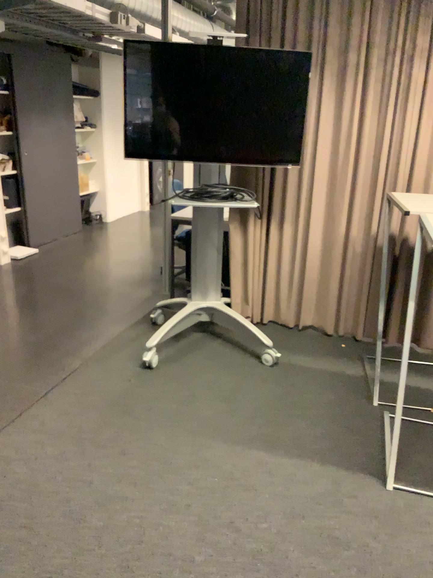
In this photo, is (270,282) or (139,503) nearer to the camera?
(139,503)

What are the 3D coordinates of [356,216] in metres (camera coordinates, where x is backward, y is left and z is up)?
(-3.28, -0.96, 0.45)

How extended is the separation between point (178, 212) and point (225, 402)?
1.31 metres

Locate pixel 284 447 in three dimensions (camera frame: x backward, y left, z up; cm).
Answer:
(-233, -33, -79)

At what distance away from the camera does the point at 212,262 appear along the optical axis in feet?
11.0

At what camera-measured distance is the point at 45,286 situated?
4.35m

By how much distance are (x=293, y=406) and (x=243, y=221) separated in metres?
1.38

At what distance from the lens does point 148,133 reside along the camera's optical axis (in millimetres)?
2916

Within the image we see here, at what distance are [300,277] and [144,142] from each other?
56.9 inches

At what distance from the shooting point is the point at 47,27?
401 centimetres

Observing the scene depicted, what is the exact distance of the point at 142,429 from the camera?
2.43 m

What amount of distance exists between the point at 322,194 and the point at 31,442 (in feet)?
7.65

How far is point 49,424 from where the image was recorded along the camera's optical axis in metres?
2.44

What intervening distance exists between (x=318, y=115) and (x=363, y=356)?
64.3 inches

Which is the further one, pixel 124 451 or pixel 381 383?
pixel 381 383

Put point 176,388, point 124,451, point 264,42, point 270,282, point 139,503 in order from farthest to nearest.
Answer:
point 270,282
point 264,42
point 176,388
point 124,451
point 139,503

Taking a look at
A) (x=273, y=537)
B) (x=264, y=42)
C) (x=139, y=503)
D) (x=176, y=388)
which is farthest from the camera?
(x=264, y=42)

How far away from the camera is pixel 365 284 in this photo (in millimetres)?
3387

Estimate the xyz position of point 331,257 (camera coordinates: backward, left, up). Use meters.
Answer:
(-3.40, -0.81, 0.18)

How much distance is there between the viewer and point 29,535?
5.91 feet

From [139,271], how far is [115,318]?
48.1 inches

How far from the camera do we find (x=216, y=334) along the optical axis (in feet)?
11.3

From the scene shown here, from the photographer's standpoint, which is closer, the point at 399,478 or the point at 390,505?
the point at 390,505
